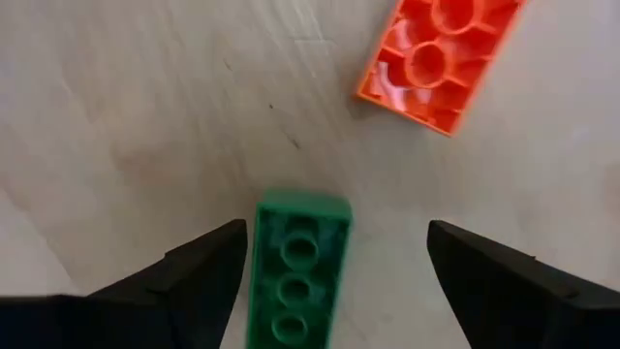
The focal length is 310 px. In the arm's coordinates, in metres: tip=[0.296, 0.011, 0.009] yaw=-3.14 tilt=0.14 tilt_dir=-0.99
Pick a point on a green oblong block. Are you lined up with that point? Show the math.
Green oblong block: pixel (295, 267)
Where the gripper would land: (342, 229)
Offset right in the image ~ -0.014 m
Offset up in the image ~ -0.006 m
Image right, in the arm's axes = (cos(yaw), sin(yaw)) = (cos(-3.14), sin(-3.14)) = (-1.000, -0.002)
Image up, in the arm's axes = (-sin(yaw), cos(yaw)) = (0.002, -1.000)
Move = offset right * image right + offset up * image up = -0.014 * (-1.000, -0.002) + (-0.006) * (0.002, -1.000) = (0.014, 0.006) m
Goal = tip + move = (0.296, 0.011) + (0.014, 0.006) = (0.310, 0.017) m
Distance to move = sqrt(0.014**2 + 0.006**2) = 0.015 m
Lined up (within 0.02 m)? 0.015 < 0.02, so yes
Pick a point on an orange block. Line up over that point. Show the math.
Orange block: pixel (436, 60)
Where the gripper would land: (342, 229)
Offset right in the image ~ 0.024 m
Offset up in the image ~ 0.055 m
Image right, in the arm's axes = (cos(yaw), sin(yaw)) = (cos(-3.14), sin(-3.14)) = (-1.000, -0.002)
Image up, in the arm's axes = (-sin(yaw), cos(yaw)) = (0.002, -1.000)
Move = offset right * image right + offset up * image up = 0.024 * (-1.000, -0.002) + 0.055 * (0.002, -1.000) = (-0.024, -0.055) m
Goal = tip + move = (0.296, 0.011) + (-0.024, -0.055) = (0.272, -0.044) m
Distance to move = sqrt((-0.024)**2 + (-0.055)**2) = 0.060 m
Lined up to begin with (within 0.02 m)? 0.060 >= 0.02, so no
